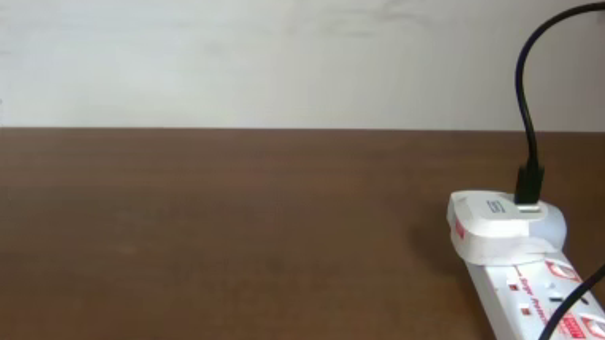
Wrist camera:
Q: When you look at this picture and think about how far things are from the camera, which would you say is nearer, pixel x=207, y=193 or pixel x=316, y=26?
A: pixel x=207, y=193
Q: How much is the distance from pixel x=359, y=170 to pixel x=99, y=170 (centimeters)? No need to be exact. Digits only.
A: 27
Q: Which has the larger depth value, pixel x=359, y=170 or pixel x=229, y=280?
A: pixel x=359, y=170
